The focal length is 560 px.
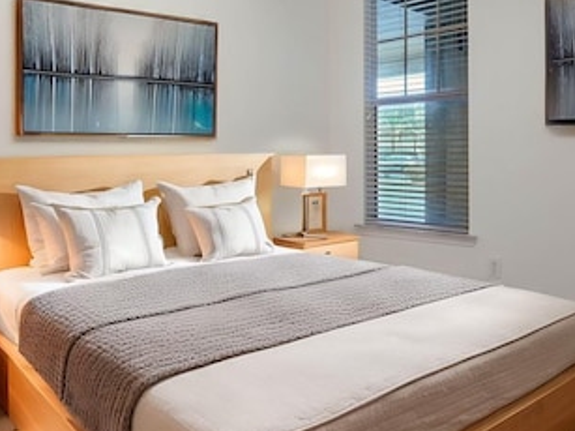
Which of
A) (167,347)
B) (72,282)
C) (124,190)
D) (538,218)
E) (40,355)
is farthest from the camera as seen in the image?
(538,218)

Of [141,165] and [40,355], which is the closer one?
[40,355]

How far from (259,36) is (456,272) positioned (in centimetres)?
210

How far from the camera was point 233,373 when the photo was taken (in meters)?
1.49

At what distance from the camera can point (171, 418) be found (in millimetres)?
1317

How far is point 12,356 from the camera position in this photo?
84.4 inches

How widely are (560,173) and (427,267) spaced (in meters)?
1.06

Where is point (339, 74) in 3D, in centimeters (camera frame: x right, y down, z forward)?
(40, -112, 437)

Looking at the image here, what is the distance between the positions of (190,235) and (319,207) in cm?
146

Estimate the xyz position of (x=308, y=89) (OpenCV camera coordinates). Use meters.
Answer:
(0.15, -0.99, 4.29)

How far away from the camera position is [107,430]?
148 cm

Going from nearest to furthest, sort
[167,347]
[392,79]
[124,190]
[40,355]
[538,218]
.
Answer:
[167,347] → [40,355] → [124,190] → [538,218] → [392,79]

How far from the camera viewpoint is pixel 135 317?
1.86 meters

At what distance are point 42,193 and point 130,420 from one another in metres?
1.57

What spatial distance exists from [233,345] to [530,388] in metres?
1.02

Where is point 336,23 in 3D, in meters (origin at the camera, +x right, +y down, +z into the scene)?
(0.38, -1.53, 4.36)

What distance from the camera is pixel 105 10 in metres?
2.98

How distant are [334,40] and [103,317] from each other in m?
3.23

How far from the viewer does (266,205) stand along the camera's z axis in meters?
3.88

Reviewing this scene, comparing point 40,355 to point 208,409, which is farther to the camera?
point 40,355

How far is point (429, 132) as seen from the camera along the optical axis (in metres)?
4.06

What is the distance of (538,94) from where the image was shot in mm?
3469

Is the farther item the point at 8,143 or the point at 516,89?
the point at 516,89
